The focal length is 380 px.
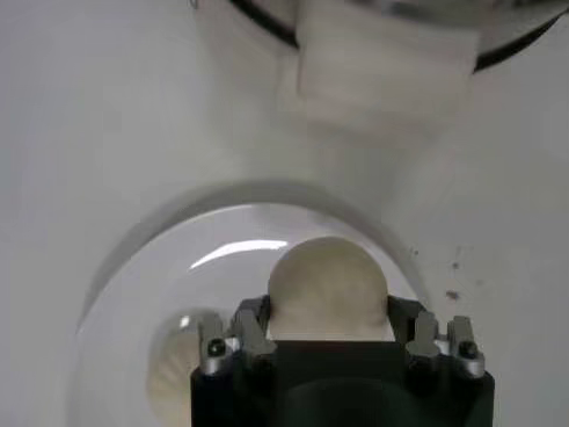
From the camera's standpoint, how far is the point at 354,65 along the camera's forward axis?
0.524ft

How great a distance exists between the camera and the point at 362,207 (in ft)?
1.19

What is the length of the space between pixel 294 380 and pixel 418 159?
289mm

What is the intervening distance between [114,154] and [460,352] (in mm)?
312

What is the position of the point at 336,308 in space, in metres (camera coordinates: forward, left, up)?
(0.214, -0.030, -0.054)

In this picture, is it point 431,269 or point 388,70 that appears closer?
point 388,70

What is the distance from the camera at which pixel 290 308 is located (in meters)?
0.22

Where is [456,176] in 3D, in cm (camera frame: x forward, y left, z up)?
(37.3, -17.5, 3.7)

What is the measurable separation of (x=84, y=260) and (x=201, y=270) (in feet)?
0.33

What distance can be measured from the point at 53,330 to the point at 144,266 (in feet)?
0.33

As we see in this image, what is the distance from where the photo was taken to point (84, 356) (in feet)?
1.02

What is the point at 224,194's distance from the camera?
1.151 feet

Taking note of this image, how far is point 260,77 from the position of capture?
356mm

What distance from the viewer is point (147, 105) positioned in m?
0.35

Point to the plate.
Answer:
(133,296)

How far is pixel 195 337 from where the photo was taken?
32.2 centimetres

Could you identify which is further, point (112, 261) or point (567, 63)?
point (567, 63)

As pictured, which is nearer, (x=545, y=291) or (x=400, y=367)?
(x=400, y=367)
